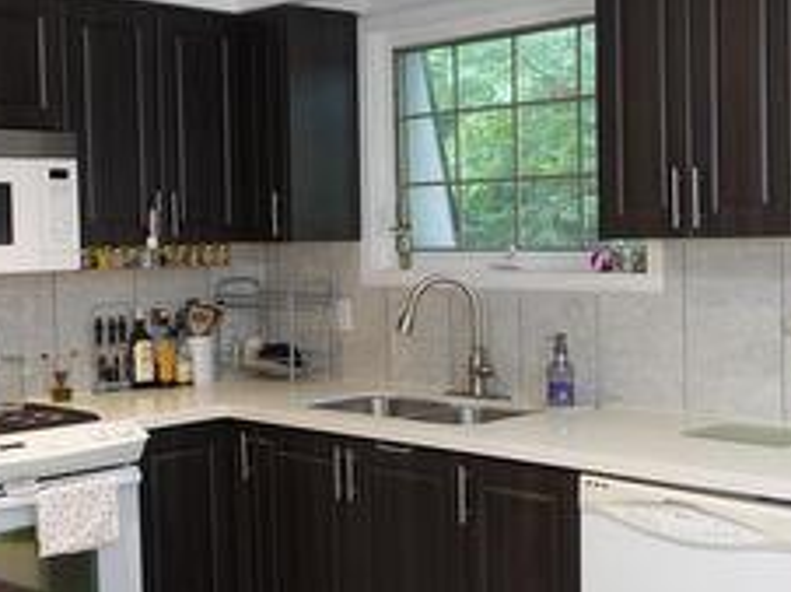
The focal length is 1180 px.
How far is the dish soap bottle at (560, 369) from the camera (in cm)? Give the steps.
Endpoints: (560, 331), (560, 407)
Physical size ≈ 23.0 cm
Size in pixels = 407 − 331 = 76 px
Depth = focal length × physical size ÷ size in pixels = 1180 × 23.0 ÷ 76 = 357.1 cm
